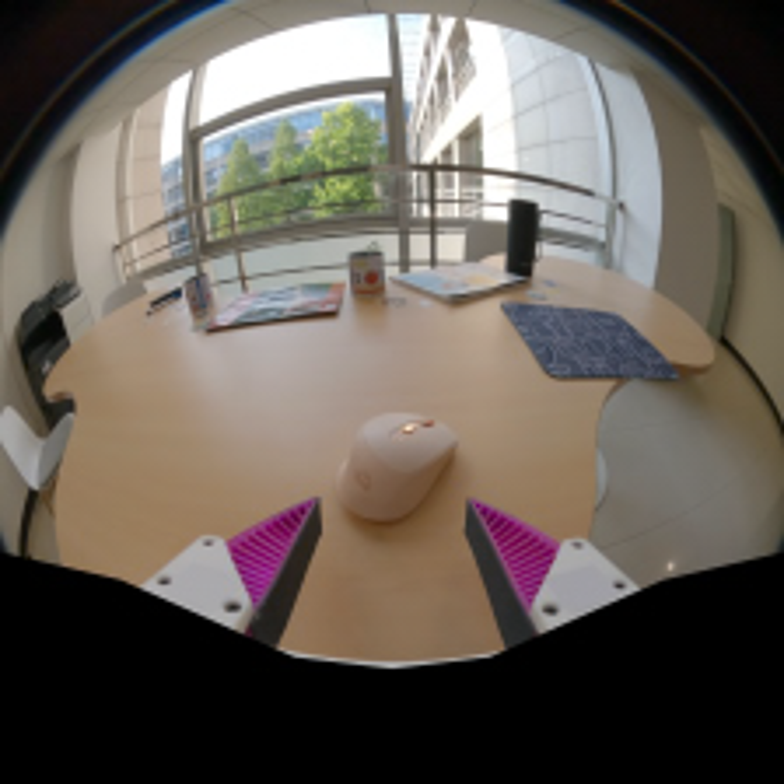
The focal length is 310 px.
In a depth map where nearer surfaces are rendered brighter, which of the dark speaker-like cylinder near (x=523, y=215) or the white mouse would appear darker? the dark speaker-like cylinder
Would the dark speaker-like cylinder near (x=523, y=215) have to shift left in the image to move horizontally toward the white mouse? yes
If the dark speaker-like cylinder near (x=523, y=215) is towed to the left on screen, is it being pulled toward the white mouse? yes
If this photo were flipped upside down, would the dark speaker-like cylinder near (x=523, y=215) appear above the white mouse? no
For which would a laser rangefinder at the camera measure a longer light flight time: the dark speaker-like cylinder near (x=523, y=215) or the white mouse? the dark speaker-like cylinder
